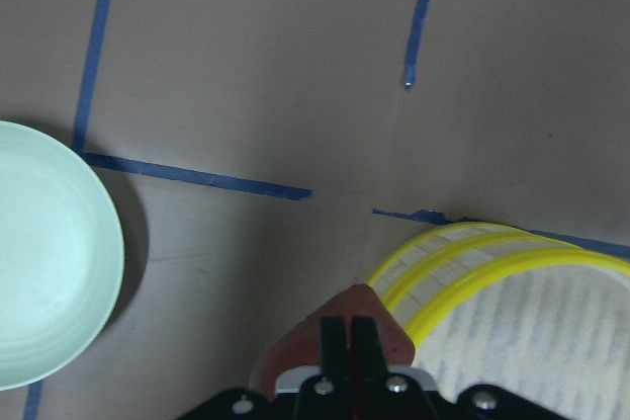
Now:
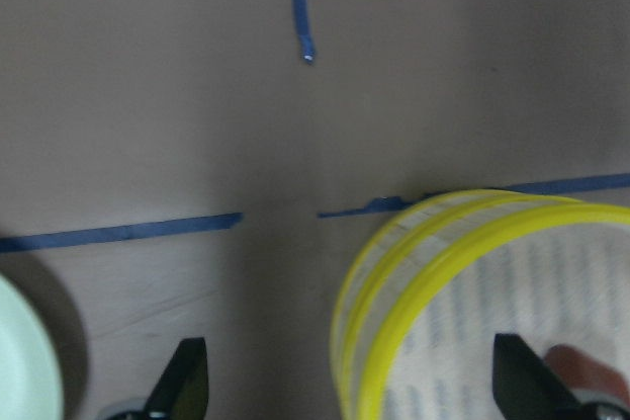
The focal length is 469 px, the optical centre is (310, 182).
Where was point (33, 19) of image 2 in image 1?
out of view
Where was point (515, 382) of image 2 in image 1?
on the gripper
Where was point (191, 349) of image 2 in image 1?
on the gripper
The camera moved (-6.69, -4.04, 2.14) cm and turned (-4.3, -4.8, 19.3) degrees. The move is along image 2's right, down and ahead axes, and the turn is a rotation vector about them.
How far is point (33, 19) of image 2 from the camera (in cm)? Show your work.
Same point in image 1: out of view, so can't triangulate
Depth by eye: about 33.6 cm
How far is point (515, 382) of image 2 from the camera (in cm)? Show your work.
Same point in image 1: it moves with the camera, so can't triangulate
Depth by eye: about 13.1 cm
